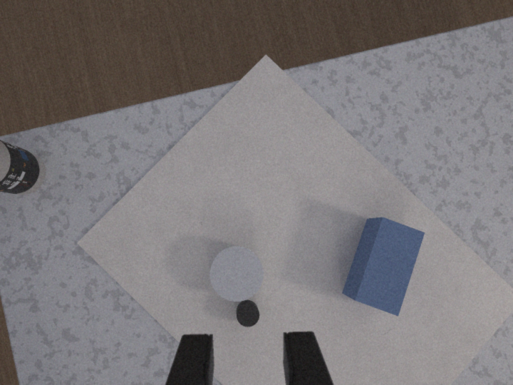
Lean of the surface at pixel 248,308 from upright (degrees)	90
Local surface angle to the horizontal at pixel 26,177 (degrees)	90
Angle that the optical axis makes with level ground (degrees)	84
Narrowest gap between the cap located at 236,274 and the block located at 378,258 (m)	0.084
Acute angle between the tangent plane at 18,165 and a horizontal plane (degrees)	90
